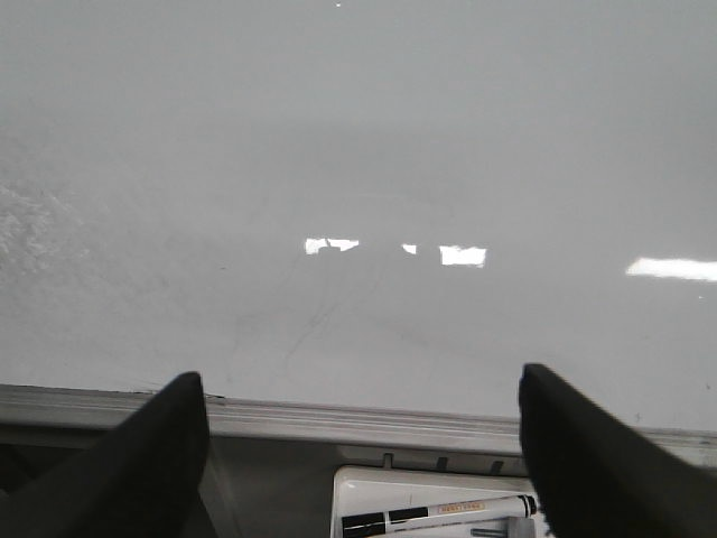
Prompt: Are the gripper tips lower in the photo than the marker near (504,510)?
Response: no

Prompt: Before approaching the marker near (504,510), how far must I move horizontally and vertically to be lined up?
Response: right 10.6 centimeters / down 24.5 centimeters

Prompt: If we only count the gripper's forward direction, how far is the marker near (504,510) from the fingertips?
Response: 21.4 centimeters

